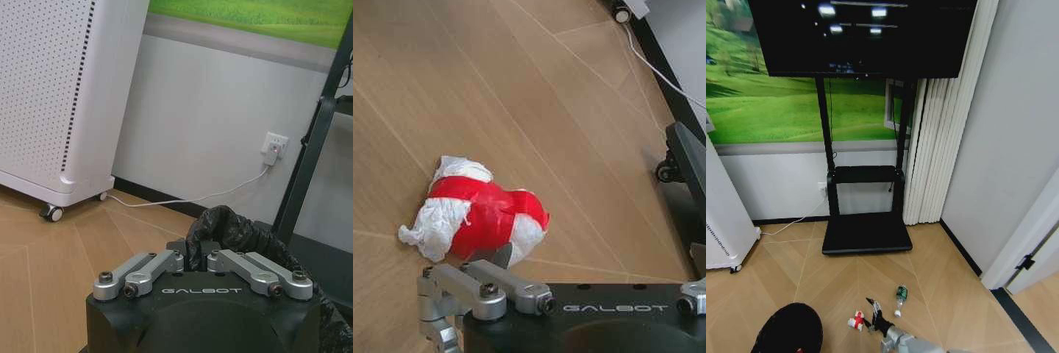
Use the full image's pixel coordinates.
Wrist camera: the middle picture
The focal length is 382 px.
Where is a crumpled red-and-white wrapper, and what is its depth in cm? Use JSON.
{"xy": [475, 216], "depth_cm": 23.1}
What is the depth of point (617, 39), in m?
1.060
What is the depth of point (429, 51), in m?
0.342
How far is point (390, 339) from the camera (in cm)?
19.6
